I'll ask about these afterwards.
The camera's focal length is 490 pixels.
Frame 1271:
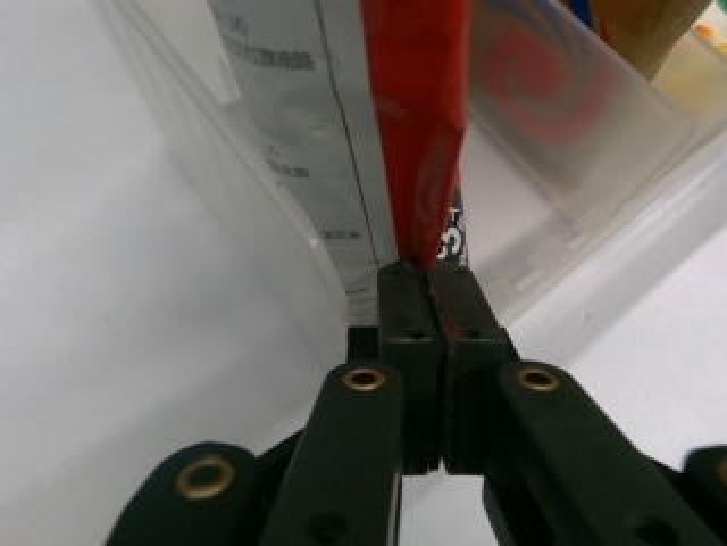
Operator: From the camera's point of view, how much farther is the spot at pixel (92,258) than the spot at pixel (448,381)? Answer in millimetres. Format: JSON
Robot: {"answer_mm": 83}
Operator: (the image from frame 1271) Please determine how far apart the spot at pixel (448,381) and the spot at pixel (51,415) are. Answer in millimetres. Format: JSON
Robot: {"answer_mm": 123}
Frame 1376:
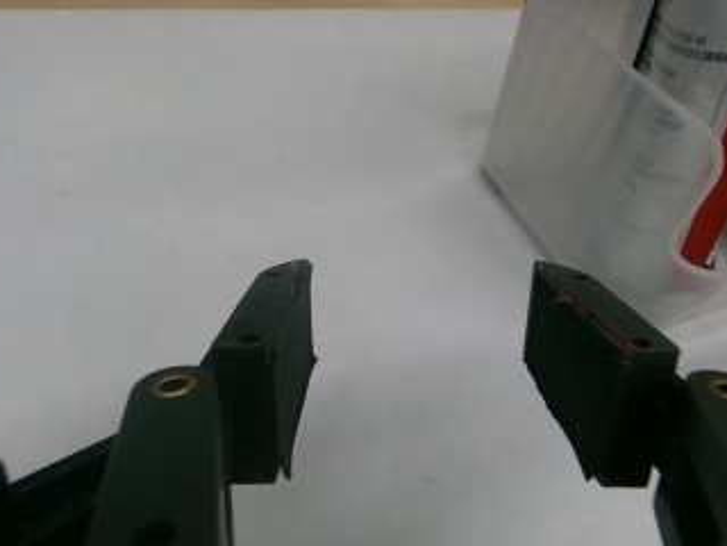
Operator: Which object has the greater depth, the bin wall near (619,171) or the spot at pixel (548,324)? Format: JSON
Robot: {"answer": "bin wall near (619,171)"}
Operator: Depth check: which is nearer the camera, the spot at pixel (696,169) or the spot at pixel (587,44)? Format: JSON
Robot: {"answer": "spot at pixel (696,169)"}
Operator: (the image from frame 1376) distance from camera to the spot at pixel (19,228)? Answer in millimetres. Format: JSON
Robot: {"answer_mm": 198}
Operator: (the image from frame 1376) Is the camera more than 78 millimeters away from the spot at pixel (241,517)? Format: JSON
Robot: {"answer": true}
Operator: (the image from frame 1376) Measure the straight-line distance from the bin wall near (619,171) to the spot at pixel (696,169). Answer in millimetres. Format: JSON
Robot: {"answer_mm": 31}
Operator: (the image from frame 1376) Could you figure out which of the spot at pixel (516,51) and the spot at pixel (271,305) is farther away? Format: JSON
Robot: {"answer": "spot at pixel (516,51)"}
